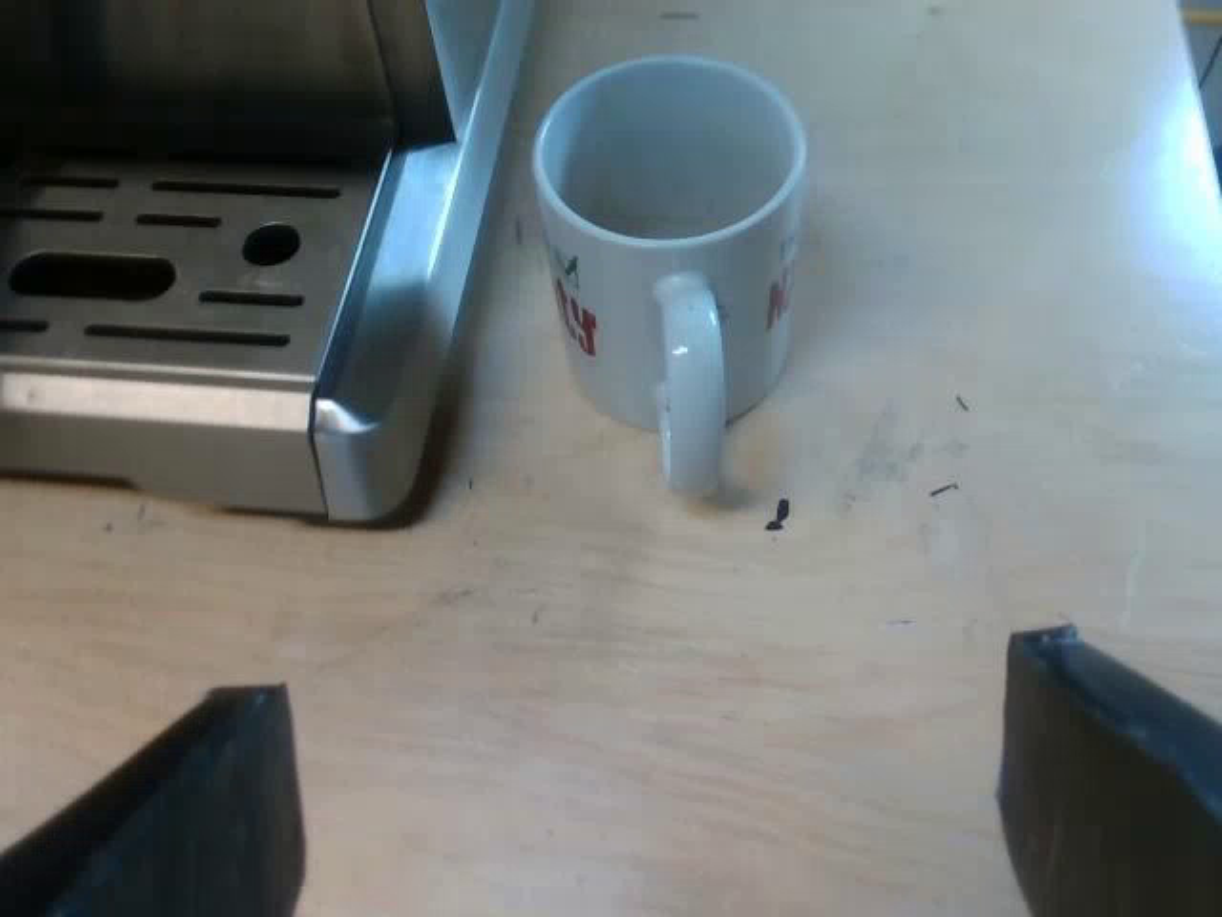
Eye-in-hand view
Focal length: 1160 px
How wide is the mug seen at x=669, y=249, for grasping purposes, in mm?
75 mm.
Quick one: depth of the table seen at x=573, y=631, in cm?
36.8 cm.
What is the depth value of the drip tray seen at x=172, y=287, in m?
0.377 m.
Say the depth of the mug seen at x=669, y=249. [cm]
33.1 cm.
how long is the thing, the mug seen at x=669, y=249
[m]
0.135 m.
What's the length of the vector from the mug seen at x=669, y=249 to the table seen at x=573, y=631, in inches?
4.8 in.
